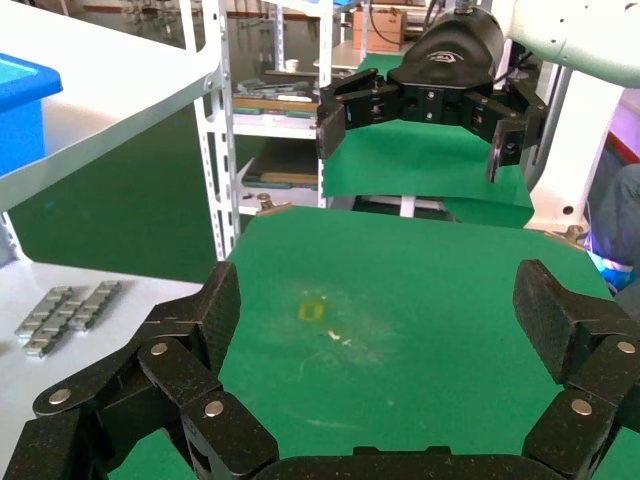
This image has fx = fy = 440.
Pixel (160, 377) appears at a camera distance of 0.100 m.
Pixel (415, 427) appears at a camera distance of 0.455 m.
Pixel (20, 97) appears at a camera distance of 0.290 m.
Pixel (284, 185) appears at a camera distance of 1.881 m.
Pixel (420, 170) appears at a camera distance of 1.339 m.
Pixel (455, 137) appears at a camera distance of 1.279 m.
